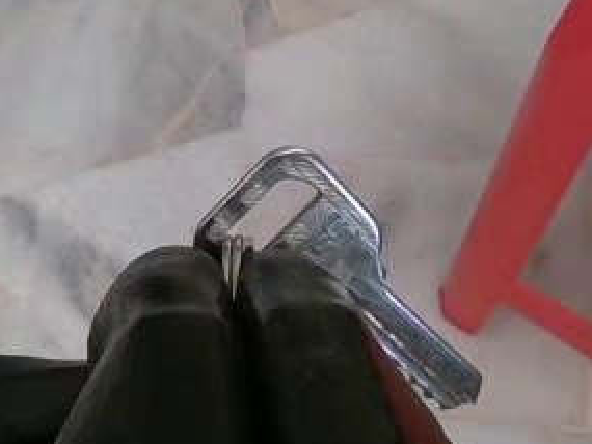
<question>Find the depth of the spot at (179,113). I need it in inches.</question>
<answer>About 42.8 inches.</answer>
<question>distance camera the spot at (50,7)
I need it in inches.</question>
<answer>About 47.8 inches.</answer>
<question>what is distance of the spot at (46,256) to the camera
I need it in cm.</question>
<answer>About 100.5 centimeters.</answer>
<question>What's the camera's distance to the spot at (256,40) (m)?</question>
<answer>About 1.133 meters.</answer>
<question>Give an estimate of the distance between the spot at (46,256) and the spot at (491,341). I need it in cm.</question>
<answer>About 52.5 centimeters.</answer>
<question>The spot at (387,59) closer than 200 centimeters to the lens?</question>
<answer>Yes.</answer>
